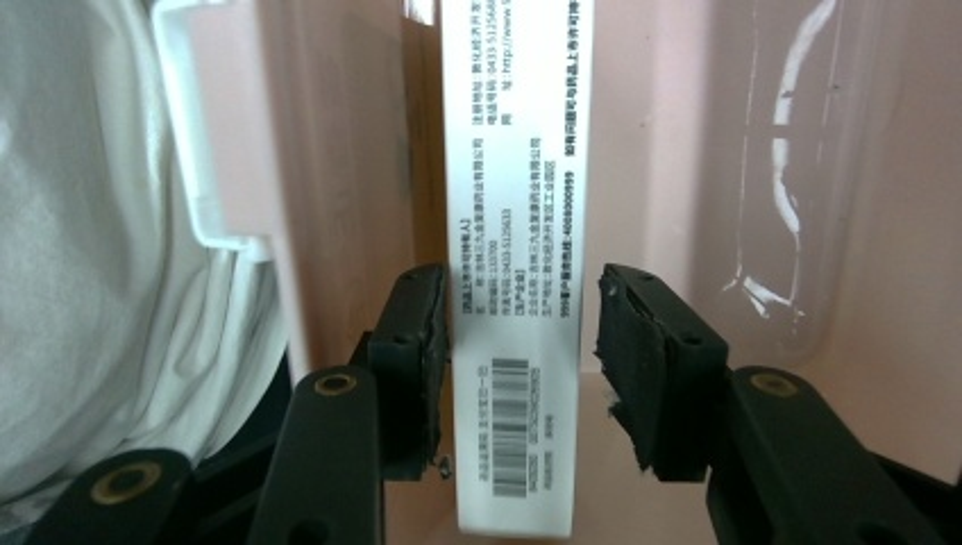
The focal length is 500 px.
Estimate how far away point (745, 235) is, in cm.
18.7
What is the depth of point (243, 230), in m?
0.075
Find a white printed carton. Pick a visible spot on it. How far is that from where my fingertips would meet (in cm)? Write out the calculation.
Where the fingertips would meet: at (519, 300), depth ≈ 11.2 cm
White printed carton: at (516, 171), depth ≈ 9.9 cm
Forward = object depth - fingertip depth = 9.9 - 11.2 = -1.3 cm
Right of the fingertips ≈ -0.2 cm
Down from the fingertips ≈ -2.7 cm
Distance = √(forward² + right² + down²) = √((-1.3)² + (-0.2)² + (-2.7)²) = 3.0 cm
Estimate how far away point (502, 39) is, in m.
0.092
